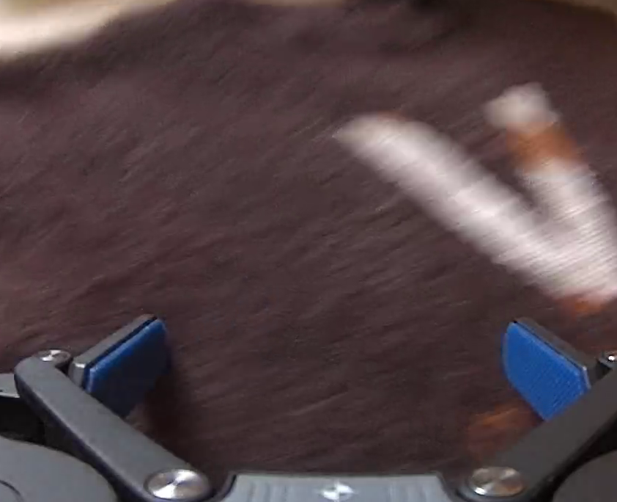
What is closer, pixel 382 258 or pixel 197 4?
pixel 382 258

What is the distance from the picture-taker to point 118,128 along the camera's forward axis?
233 millimetres

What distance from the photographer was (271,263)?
0.191 m

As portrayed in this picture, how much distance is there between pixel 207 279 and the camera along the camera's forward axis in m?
0.183

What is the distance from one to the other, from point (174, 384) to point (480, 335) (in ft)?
0.326

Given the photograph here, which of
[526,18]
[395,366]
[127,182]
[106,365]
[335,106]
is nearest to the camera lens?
[106,365]

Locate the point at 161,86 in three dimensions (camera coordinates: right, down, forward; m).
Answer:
(-0.074, -0.080, 0.259)

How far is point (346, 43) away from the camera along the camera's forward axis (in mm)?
303

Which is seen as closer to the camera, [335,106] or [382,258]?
[382,258]

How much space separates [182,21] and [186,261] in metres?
0.180

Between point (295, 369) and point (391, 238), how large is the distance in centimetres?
6.6

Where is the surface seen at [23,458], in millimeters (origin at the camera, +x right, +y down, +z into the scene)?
(-43, 32, 71)

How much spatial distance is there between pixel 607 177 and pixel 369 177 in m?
0.123

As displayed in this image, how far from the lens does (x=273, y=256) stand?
0.194 meters

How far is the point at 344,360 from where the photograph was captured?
0.549 feet

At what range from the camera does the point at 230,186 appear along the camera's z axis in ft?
0.707

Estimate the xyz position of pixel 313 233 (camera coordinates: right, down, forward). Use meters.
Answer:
(0.002, -0.007, 0.203)

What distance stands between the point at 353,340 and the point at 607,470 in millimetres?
109

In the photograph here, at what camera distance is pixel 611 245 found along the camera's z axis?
209 millimetres

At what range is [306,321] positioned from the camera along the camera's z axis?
0.176 metres

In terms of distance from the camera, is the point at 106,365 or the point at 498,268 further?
the point at 498,268

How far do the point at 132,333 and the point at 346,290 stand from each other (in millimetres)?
78

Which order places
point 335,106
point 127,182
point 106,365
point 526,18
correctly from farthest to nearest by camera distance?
point 526,18 > point 335,106 > point 127,182 > point 106,365
